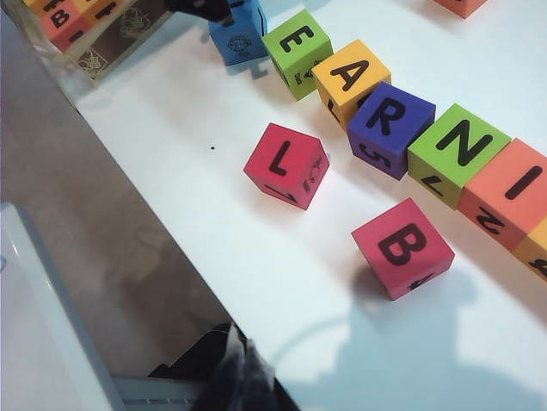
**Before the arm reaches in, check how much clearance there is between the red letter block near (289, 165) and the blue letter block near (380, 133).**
2 cm

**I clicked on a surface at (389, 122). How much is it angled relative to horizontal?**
0 degrees

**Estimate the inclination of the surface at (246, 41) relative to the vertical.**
0 degrees

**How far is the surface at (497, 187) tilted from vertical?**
90 degrees

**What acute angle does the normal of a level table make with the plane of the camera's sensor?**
63 degrees

